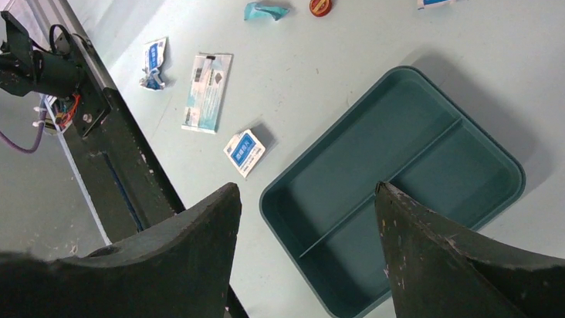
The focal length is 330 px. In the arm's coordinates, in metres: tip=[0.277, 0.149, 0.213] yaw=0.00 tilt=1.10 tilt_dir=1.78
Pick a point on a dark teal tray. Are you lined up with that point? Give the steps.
Dark teal tray: pixel (404, 140)
Where the gripper would land if lowered vertically: (383, 199)
Error right in the image ≈ 0.023 m
Error up in the image ≈ 0.057 m
Image right, in the arm's axes = (cos(yaw), sin(yaw)) = (cos(0.00), sin(0.00)) = (1.000, 0.000)
Image up, in the arm's axes = (-sin(yaw), cos(yaw)) = (0.000, 1.000)
Move = error right × image right + error up × image up = 0.023 × (1.000, 0.000) + 0.057 × (0.000, 1.000) = (0.023, 0.057) m
Goal = tip + move = (0.277, 0.149) + (0.023, 0.057) = (0.300, 0.206) m
Distance to move = √(0.023² + 0.057²) = 0.061 m
Lined up (within 0.02 m)? 0.061 ≥ 0.02, so no
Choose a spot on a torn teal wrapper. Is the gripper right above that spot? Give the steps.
Torn teal wrapper: pixel (256, 10)
Where the gripper would land if lowered vertically: (383, 199)
Error right in the image ≈ -0.142 m
Error up in the image ≈ 0.229 m
Image right, in the arm's axes = (cos(yaw), sin(yaw)) = (cos(0.00), sin(0.00)) = (1.000, 0.000)
Image up, in the arm's axes = (-sin(yaw), cos(yaw)) = (0.000, 1.000)
Move = error right × image right + error up × image up = -0.142 × (1.000, 0.000) + 0.229 × (0.000, 1.000) = (-0.142, 0.229) m
Goal = tip + move = (0.277, 0.149) + (-0.142, 0.229) = (0.135, 0.378) m
Distance to move = √((-0.142)² + 0.229²) = 0.269 m
Lined up (within 0.02 m)? 0.269 ≥ 0.02, so no
